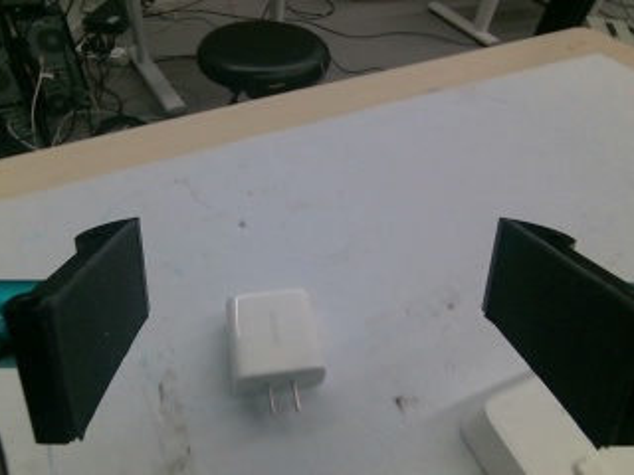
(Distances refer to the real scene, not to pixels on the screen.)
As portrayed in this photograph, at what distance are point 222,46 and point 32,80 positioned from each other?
2.508 ft

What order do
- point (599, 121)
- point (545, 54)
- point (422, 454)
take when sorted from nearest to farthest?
point (422, 454) < point (599, 121) < point (545, 54)

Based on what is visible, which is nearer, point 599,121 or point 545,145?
point 545,145

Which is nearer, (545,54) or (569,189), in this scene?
(569,189)

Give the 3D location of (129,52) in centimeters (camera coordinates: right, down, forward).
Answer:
(-80.5, -79.7, 176.3)

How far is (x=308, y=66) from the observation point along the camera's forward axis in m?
0.97

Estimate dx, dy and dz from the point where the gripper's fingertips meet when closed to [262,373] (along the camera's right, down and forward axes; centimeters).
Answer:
(-2.6, 5.9, 9.2)

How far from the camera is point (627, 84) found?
51.5 centimetres

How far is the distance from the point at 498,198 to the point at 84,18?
7.332ft

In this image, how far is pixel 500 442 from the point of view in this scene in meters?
0.20

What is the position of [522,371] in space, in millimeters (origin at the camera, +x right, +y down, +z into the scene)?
(117, 77, 258)

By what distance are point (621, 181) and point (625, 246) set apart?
3.19 inches

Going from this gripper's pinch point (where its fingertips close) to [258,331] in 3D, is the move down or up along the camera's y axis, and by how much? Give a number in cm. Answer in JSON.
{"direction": "down", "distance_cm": 4.2}

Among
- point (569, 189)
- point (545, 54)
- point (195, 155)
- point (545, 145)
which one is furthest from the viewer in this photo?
point (545, 54)

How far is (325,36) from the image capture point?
7.318ft

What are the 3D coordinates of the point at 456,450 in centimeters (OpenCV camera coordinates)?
(6.9, 10.7, 22.1)

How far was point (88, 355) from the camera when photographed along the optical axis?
7.1 centimetres

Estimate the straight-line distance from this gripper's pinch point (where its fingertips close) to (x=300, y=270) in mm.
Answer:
172

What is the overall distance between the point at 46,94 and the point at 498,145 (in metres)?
1.49

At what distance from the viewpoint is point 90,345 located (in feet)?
0.24

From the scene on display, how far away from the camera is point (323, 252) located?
0.972 ft

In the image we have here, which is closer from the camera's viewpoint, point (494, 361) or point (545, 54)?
point (494, 361)

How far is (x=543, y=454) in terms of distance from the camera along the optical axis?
0.20 metres

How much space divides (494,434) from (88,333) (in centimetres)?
19.1

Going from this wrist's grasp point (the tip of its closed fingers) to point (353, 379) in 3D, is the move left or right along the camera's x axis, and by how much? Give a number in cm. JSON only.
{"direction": "right", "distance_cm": 2.0}

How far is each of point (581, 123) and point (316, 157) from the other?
278 mm

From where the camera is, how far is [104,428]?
20.3 centimetres
